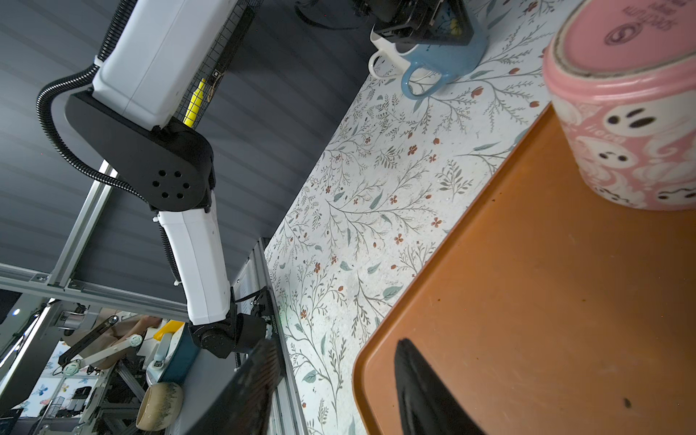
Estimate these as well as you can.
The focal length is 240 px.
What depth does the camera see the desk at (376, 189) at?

40.4 cm

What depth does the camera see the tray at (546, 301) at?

18.9 cm

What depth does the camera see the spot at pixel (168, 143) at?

25.1 cm

